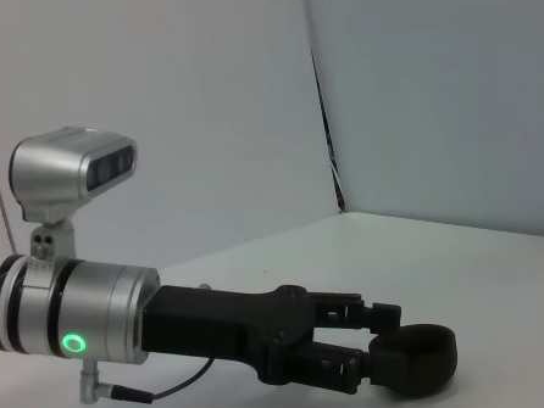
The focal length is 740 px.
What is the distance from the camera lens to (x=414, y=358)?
1.357 feet

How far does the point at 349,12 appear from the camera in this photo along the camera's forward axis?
0.857 m

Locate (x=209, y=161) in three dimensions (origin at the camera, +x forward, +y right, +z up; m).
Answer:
(0.895, -0.076, 0.052)

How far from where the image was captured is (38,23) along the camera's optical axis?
785mm

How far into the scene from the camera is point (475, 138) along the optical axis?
0.743 metres

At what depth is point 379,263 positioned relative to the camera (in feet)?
2.359

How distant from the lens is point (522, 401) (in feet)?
1.314

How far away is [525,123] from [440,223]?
18.4 centimetres

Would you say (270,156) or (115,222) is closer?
(115,222)

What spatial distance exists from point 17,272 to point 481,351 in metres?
0.287

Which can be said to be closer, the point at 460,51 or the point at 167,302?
the point at 167,302

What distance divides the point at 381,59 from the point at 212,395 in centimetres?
47.7

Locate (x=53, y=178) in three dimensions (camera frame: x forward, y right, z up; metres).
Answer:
(0.399, -0.115, 0.014)

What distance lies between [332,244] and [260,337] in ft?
1.425

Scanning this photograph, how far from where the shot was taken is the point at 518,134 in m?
0.692

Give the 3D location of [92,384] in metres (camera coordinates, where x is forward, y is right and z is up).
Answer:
(0.457, -0.108, -0.109)

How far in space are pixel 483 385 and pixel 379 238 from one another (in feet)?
1.300

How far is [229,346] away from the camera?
0.416m

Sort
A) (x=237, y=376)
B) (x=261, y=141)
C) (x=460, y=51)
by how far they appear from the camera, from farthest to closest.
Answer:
(x=261, y=141) → (x=460, y=51) → (x=237, y=376)

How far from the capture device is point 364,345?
0.523 meters

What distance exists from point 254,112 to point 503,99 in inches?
12.93

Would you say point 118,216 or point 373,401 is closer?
point 373,401

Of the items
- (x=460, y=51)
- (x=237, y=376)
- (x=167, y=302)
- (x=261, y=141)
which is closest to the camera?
(x=167, y=302)
